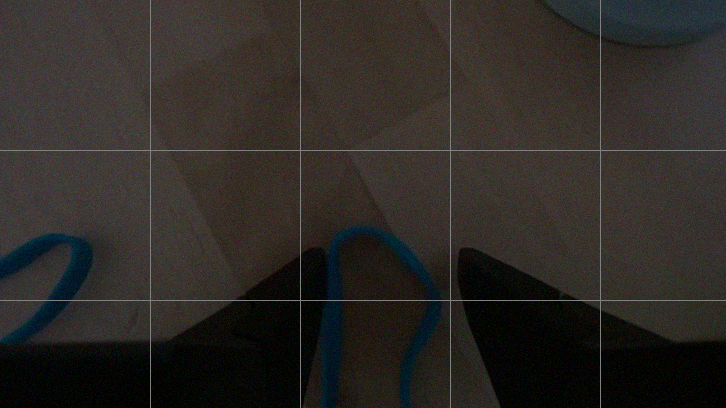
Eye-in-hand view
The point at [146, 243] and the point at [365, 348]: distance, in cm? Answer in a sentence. The straight-line distance between the point at [146, 243] and the point at [365, 348] is 6.9cm.
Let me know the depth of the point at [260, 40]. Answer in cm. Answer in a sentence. The distance between the lens and the point at [260, 40] is 11.2cm.
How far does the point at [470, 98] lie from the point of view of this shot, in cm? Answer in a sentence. In camera coordinates, the point at [470, 98] has a depth of 11.4cm.
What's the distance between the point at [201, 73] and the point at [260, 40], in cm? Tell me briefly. Straight-line distance, the point at [201, 73] to the point at [260, 40]: 2.0cm.
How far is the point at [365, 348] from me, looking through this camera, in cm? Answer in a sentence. From where the picture was taken, the point at [365, 348] is about 10.5cm away.
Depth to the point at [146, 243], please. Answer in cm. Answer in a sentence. The camera depth at the point at [146, 243] is 10.4cm.
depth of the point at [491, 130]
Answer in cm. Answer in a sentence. The point at [491, 130] appears at a camera distance of 11.4cm.
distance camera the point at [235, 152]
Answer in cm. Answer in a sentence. Looking through the camera, the point at [235, 152] is about 10.8cm away.
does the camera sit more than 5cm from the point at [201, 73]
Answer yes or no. yes
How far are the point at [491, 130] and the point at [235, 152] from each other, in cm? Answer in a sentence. Measured in 3D, the distance from the point at [491, 130] to the point at [235, 152] is 7.8cm.
